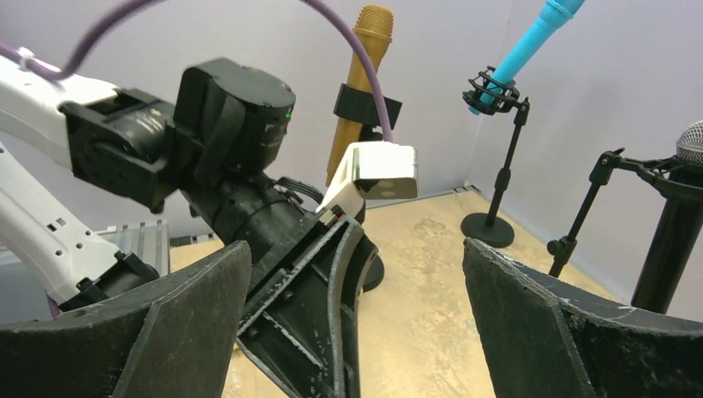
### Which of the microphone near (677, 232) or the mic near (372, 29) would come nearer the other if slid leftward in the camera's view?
The microphone

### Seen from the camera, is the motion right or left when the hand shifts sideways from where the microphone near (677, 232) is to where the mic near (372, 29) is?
Left

